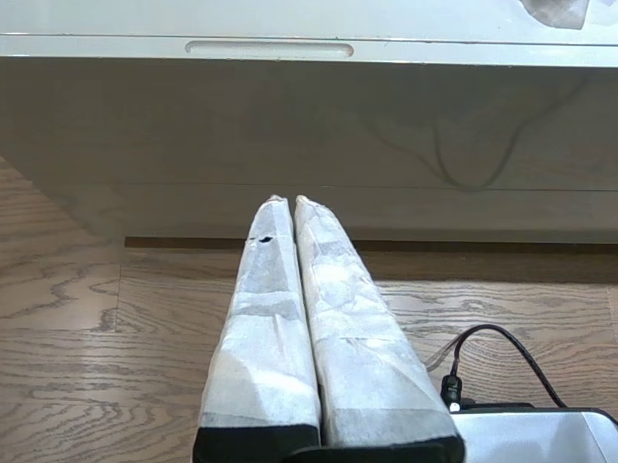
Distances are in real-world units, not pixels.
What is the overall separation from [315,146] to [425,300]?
1.815 feet

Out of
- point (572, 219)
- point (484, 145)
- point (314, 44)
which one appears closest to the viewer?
point (314, 44)

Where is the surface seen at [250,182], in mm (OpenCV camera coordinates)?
(-71, -60, 592)

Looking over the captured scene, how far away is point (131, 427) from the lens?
0.83 m

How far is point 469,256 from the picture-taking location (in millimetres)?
1001

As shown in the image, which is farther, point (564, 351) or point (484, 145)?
point (564, 351)

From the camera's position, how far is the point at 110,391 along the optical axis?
0.84 m

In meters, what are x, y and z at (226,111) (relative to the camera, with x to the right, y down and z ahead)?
(-0.073, -0.106, 0.429)

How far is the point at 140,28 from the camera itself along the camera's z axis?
0.35 metres

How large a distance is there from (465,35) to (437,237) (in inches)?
20.92

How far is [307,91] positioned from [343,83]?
3.0 cm

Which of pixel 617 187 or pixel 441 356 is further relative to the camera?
pixel 441 356

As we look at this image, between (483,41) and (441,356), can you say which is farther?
(441,356)

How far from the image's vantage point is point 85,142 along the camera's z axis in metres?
0.47

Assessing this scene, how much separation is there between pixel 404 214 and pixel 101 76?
48.9cm

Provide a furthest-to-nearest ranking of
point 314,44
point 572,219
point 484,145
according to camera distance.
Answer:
point 572,219 → point 484,145 → point 314,44

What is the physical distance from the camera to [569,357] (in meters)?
0.97

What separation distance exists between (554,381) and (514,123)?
66.6cm

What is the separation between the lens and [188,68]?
36.5cm

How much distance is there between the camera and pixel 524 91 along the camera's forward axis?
420 millimetres

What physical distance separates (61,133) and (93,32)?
14.2 centimetres

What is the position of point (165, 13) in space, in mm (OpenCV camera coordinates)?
(-107, -164, 359)

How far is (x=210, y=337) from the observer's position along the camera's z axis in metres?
0.89
